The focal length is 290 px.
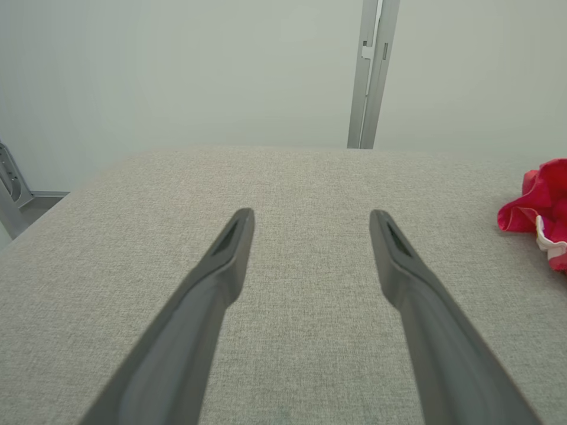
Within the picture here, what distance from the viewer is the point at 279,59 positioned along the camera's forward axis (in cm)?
66.7

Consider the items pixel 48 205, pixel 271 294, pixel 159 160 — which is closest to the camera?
pixel 271 294

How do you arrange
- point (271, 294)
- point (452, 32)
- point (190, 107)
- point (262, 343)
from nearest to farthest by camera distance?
point (262, 343) < point (271, 294) < point (452, 32) < point (190, 107)

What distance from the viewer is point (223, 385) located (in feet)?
0.58

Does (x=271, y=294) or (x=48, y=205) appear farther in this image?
(x=48, y=205)

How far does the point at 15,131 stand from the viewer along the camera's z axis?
828 mm

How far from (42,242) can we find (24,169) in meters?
0.83

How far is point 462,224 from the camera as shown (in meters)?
0.28

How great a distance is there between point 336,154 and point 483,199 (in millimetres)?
210

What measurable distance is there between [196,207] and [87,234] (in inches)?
4.17

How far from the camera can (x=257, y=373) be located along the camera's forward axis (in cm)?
18.2

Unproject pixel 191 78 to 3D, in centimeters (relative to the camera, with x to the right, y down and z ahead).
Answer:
(-22.6, -33.2, 71.2)

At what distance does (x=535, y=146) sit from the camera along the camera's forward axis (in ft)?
2.41

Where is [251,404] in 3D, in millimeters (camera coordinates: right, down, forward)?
(-18, 112, 170)

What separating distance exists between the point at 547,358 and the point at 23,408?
330 mm

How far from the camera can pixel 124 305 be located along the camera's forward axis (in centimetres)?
22.3

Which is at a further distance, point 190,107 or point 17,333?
point 190,107

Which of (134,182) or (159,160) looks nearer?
(134,182)

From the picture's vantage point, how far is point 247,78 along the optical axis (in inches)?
27.53

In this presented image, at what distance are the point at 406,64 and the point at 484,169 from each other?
386 millimetres

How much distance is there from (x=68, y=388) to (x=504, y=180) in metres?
0.48

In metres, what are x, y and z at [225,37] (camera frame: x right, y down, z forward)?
(-0.131, -0.402, 0.650)

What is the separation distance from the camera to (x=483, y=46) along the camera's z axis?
0.61 m
